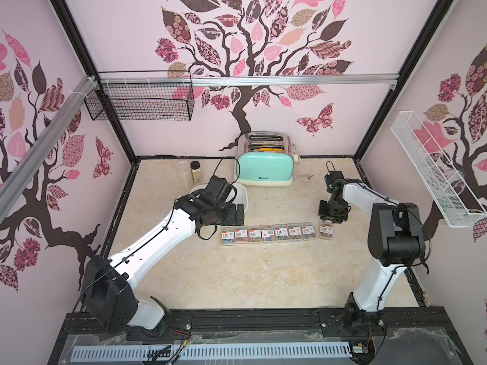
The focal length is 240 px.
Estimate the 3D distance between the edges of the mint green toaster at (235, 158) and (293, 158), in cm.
24.4
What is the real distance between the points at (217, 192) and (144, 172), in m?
0.728
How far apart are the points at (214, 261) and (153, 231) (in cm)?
45.8
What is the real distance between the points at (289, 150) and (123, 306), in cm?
83.4
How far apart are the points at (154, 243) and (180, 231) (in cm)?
6.0
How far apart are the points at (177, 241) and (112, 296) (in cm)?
15.7
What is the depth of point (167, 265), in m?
0.884
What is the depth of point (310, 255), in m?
0.908
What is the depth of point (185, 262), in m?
0.901
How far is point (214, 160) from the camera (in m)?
1.228
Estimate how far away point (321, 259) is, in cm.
89.6
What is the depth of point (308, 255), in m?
0.911
